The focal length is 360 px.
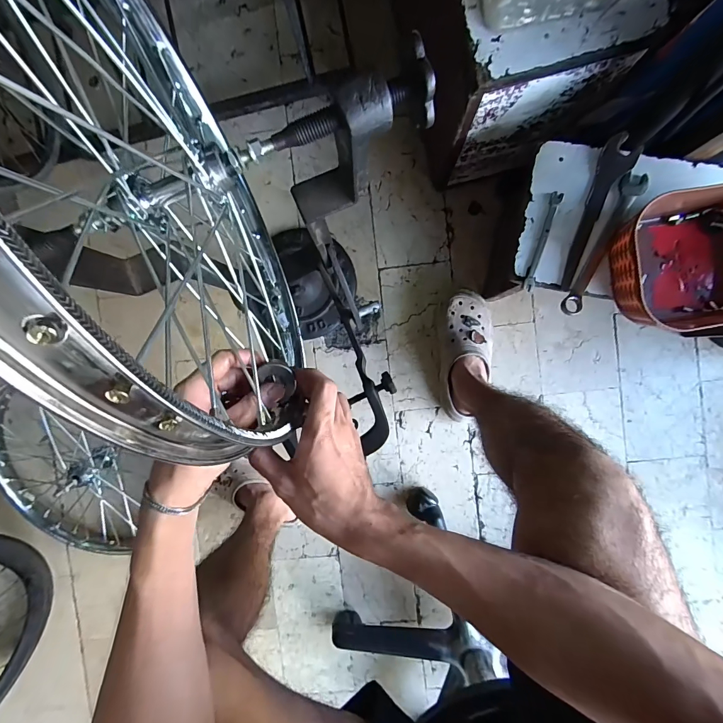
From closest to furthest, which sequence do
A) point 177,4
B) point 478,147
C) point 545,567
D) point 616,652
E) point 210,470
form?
point 616,652
point 545,567
point 210,470
point 478,147
point 177,4

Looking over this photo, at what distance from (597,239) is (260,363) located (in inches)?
18.62

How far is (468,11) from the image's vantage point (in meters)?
0.423

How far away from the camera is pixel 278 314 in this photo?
18.23 inches

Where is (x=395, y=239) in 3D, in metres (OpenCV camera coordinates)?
(0.069, -0.250, 0.739)

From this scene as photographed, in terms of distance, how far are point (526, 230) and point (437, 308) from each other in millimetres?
258

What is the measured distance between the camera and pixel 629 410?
0.727 meters

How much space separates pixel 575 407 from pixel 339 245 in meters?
0.586

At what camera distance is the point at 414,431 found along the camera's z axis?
755 millimetres

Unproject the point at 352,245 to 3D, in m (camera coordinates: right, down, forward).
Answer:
(-0.019, -0.239, 0.739)

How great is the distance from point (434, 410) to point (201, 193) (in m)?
0.598

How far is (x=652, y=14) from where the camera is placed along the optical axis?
0.419 metres

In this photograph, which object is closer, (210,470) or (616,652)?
(616,652)

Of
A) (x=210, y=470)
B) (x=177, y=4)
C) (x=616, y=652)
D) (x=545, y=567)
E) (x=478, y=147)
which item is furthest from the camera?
(x=177, y=4)

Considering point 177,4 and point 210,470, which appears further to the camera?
point 177,4

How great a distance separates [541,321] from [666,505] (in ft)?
1.505

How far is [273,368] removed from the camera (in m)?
0.325

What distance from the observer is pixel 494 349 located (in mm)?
727

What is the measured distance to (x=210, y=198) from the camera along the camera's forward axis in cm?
27.5

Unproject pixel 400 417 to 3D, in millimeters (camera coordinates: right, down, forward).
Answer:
(83, 117, 756)

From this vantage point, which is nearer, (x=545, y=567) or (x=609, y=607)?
(x=609, y=607)

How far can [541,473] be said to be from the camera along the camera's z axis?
0.296 meters

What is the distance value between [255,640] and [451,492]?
53.8cm
